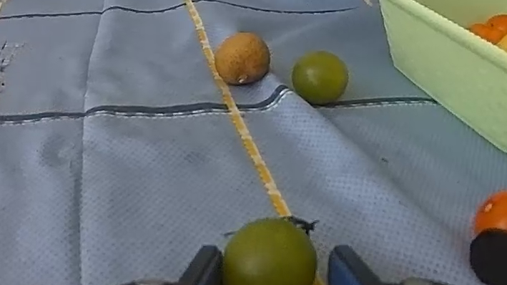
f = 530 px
[request] Judging by the image, how wide do you think the small tan round fruit at (244, 55) is?
A. 2 in B. 1 in
[reply] B
[request] Of the two, the blue cloth at (81, 155) and the green fruit at (268, 258), which one is farther back?
A. the blue cloth B. the green fruit
[reply] A
[request] I want to know how far the small tan round fruit at (244, 55) is from the camera.
A. 11 in B. 6 in
[reply] A
